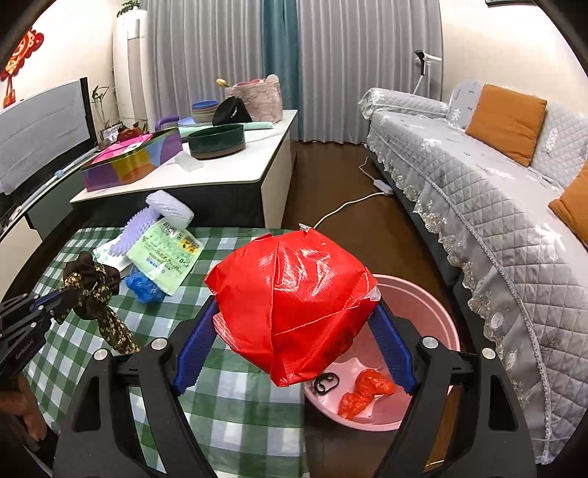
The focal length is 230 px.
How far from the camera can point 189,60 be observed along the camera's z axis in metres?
1.493

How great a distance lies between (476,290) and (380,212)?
2.228 feet

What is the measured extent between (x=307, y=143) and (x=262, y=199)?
6.160ft

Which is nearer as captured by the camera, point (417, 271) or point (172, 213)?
point (172, 213)

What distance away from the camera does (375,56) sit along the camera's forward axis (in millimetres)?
1446

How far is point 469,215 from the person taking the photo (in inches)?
18.22

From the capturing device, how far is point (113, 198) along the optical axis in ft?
1.270

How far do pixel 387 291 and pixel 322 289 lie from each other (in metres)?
0.312

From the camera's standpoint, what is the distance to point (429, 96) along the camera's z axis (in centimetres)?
153.4

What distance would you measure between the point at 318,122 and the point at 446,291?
1.883 m

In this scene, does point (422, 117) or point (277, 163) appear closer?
point (277, 163)

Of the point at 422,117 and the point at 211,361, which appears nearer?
the point at 211,361

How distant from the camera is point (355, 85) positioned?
166.0 centimetres

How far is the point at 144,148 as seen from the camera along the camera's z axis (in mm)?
407

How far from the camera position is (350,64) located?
5.025ft

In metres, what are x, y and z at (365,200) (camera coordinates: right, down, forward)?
(0.380, -0.218, 1.137)

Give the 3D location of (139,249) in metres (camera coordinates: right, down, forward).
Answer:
(-0.238, 0.012, 0.289)

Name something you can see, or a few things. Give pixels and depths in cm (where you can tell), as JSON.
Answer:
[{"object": "blue wad", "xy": [143, 289], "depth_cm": 25.8}, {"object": "crumpled red plastic bag", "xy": [294, 294], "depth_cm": 9.1}, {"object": "grey sofa", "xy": [495, 205]}, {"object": "white cable", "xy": [347, 203]}, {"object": "green packet", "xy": [165, 253], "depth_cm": 31.4}, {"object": "pink basin", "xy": [441, 324], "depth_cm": 28.5}]
